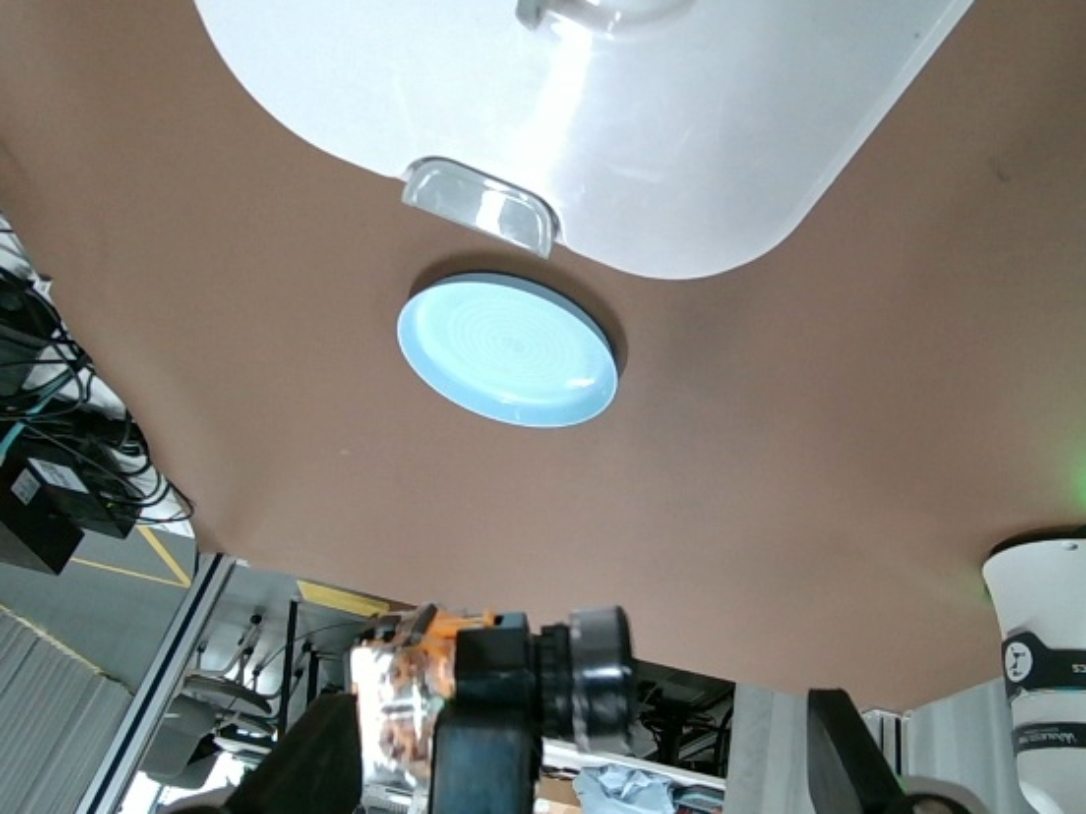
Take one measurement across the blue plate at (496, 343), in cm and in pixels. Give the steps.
Physical size ≈ 18.6 cm
Edge pixels: (404, 311), (614, 387)
Apparent size = √((614 − 404)² + (387 − 311)²) = 223 px
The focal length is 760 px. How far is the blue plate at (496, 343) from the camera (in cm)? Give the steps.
Distance = focal length × physical size / apparent size = 760 × 18.6 / 223 = 63.4 cm
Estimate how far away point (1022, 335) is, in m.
0.540
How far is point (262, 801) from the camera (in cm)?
11.4
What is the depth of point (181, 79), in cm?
48.3
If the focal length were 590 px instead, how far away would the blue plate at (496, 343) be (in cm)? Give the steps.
Distance = focal length × physical size / apparent size = 590 × 18.6 / 223 = 49.2 cm
